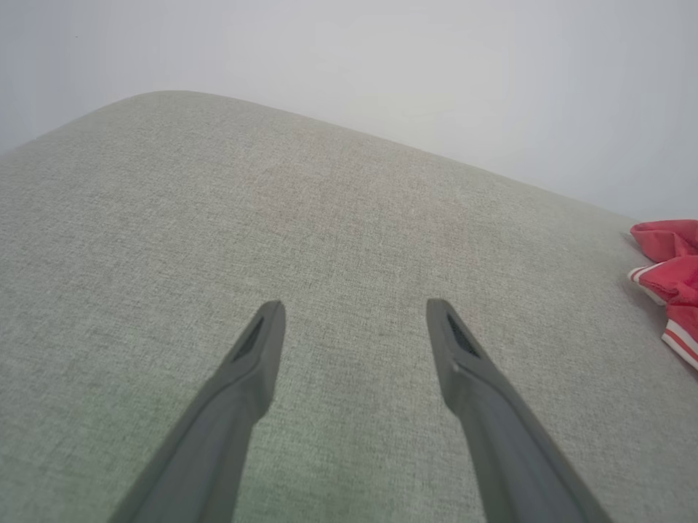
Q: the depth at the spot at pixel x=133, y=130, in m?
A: 0.321 m
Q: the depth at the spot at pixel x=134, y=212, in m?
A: 0.230 m
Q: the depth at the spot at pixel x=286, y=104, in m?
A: 0.593 m
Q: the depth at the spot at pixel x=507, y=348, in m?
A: 0.197 m
